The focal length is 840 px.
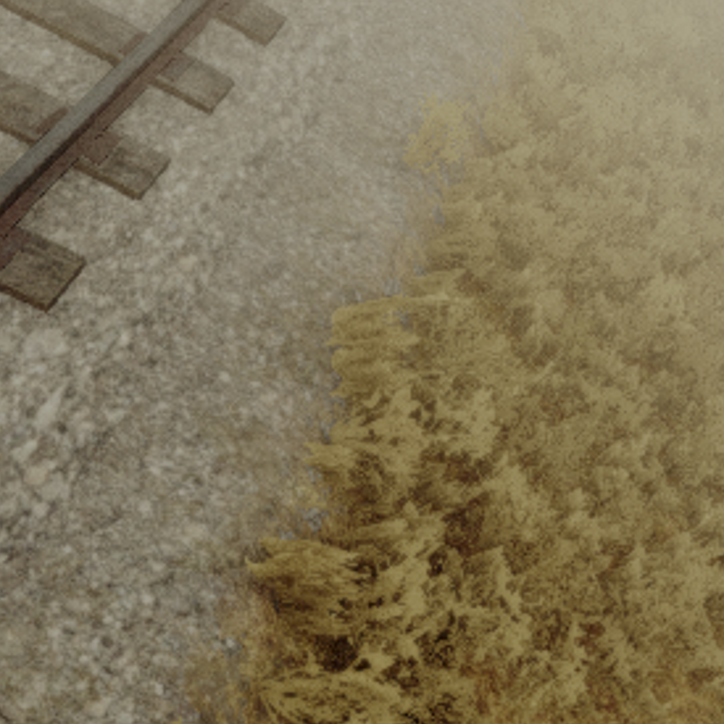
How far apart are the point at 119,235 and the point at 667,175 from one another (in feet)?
20.0

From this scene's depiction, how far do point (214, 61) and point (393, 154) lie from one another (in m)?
1.44

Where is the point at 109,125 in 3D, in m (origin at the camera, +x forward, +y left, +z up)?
(5.63, 1.52, 1.37)

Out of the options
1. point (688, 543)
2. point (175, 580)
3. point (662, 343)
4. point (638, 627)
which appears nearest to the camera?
point (175, 580)

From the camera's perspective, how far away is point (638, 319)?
7017mm

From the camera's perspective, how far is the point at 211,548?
13.8ft

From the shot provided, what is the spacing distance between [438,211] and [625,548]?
3.05 m

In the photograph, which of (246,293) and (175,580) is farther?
(246,293)

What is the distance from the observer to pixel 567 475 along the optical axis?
6172 millimetres

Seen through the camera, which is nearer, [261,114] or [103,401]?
[103,401]

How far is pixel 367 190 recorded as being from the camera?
21.5 feet

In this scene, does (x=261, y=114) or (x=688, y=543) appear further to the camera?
(x=261, y=114)

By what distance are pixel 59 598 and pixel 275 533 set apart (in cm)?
116

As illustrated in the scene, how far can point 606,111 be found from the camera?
853cm

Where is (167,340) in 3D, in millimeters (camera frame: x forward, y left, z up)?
(4948, 1088, 73)

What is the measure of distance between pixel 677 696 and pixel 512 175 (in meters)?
4.64

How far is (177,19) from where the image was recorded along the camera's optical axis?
630 cm

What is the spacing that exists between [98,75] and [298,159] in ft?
4.54

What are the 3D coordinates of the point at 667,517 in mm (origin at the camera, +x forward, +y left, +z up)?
(6257, -2364, -1217)

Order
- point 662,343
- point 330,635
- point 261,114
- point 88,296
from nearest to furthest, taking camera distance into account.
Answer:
point 330,635, point 88,296, point 261,114, point 662,343

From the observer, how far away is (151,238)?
5245 mm

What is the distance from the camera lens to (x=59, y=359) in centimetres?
446

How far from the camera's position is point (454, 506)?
221 inches
